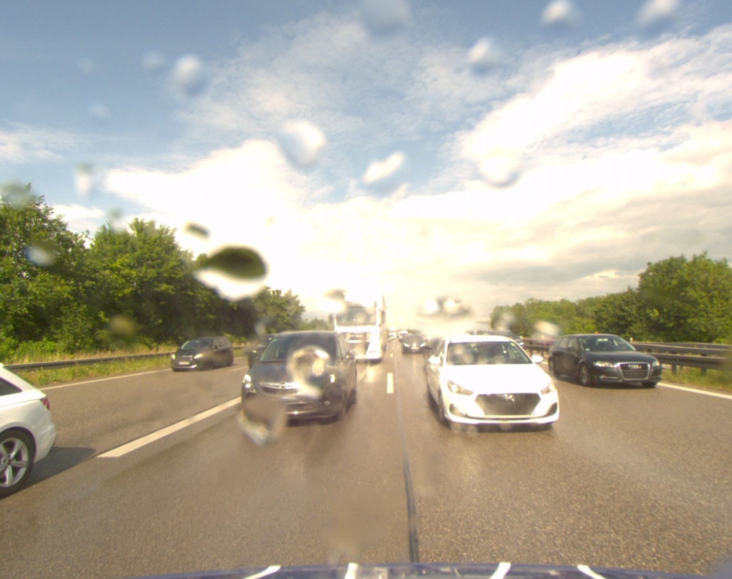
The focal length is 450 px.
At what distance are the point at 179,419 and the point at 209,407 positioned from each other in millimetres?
1355

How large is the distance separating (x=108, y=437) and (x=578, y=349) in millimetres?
13513

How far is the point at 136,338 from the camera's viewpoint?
30142mm

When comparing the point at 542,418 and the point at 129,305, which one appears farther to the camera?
the point at 129,305

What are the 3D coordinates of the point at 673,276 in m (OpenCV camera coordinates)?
(42.96, -1.54, 64.58)

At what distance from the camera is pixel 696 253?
175 feet

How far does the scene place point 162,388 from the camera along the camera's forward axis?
14.3 metres

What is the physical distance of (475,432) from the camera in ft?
23.4

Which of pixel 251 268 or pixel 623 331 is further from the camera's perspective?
pixel 623 331

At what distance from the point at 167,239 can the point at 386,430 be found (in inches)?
1241

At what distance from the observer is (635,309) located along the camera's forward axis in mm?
61975

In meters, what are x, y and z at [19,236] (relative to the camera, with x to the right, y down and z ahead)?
(-18.41, -2.74, 23.67)

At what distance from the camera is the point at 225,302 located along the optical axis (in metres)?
42.3

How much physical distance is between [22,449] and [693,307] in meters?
62.6

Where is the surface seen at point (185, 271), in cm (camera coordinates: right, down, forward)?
(-1334, -124, 3286)

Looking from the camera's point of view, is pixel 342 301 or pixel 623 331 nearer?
pixel 342 301

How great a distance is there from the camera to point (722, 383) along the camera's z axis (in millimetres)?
11516

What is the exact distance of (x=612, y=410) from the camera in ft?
29.2

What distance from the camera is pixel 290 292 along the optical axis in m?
71.2

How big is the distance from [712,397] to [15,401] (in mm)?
13340

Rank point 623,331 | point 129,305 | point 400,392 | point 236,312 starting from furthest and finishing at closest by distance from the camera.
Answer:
point 623,331 → point 236,312 → point 129,305 → point 400,392

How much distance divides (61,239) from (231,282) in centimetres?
2158

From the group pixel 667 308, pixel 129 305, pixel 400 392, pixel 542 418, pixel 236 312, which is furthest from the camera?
pixel 667 308
